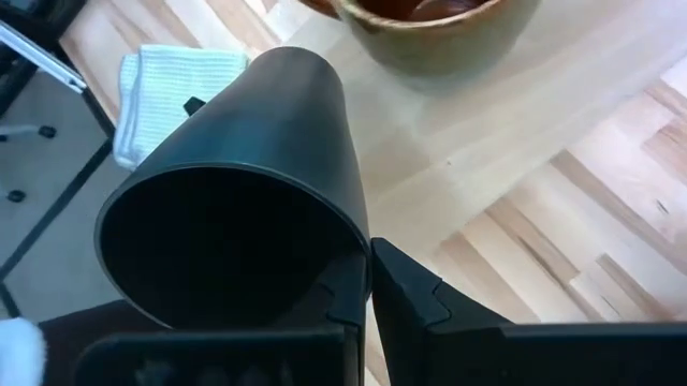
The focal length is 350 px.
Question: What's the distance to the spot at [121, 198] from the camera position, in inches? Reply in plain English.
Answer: I'd estimate 3.5 inches.

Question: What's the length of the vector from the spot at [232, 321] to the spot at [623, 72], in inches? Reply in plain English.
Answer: Best guess: 10.1 inches.

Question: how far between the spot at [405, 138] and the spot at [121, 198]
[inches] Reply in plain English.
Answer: I'd say 7.1 inches.

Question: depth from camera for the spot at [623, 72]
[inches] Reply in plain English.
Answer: 8.3 inches or so.

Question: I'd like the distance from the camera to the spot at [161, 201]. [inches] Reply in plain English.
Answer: Roughly 4.6 inches.

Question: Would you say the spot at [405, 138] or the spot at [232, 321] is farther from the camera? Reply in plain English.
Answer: I think the spot at [405, 138].

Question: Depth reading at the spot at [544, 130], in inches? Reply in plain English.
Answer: Estimated at 8.7 inches.

